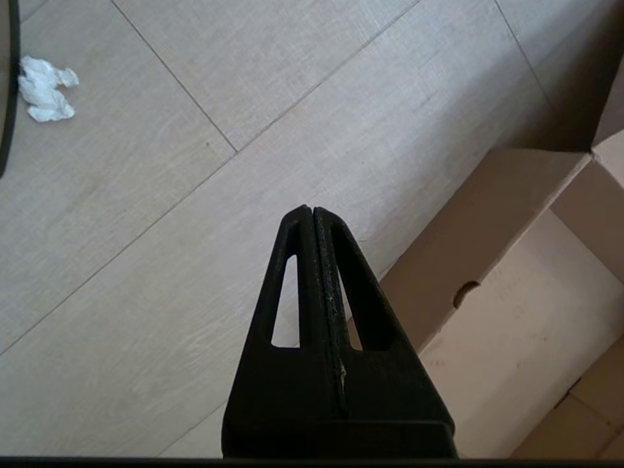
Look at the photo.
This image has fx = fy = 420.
Question: Which of these is closer to the viewer: pixel [164, 415] or the crumpled tissue at [45, 90]?
Answer: the crumpled tissue at [45, 90]

Question: Camera-to-pixel [77, 340] range? Round it. Write numbers in words.
Answer: forty-five centimetres

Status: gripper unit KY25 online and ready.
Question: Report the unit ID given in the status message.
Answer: KY25

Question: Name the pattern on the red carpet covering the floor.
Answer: No red carpet; the floor is pale planks

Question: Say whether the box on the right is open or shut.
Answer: Open

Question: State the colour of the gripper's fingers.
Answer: The gripper's fingers are black.

